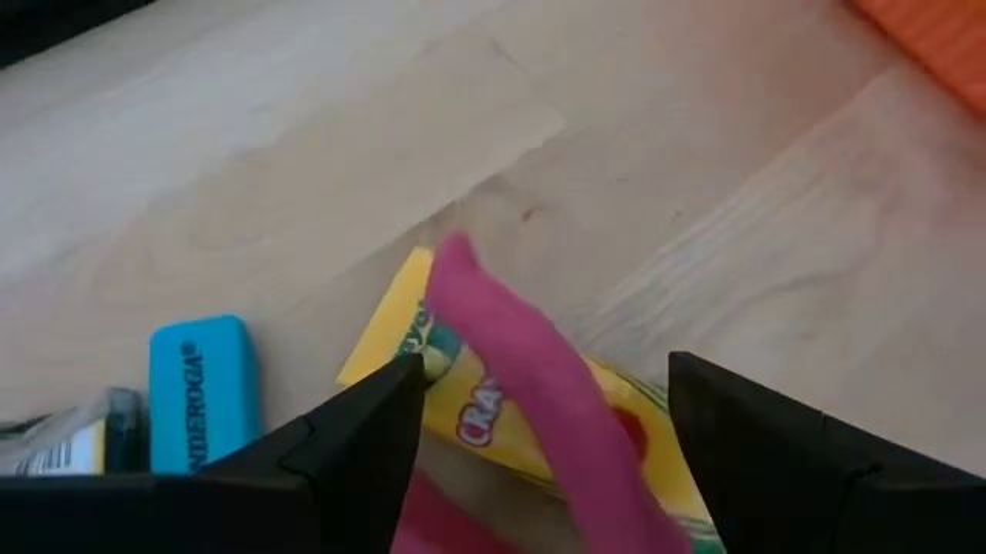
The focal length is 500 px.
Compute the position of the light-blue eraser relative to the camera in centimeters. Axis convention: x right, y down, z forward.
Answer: -6.7, 2.4, 11.0
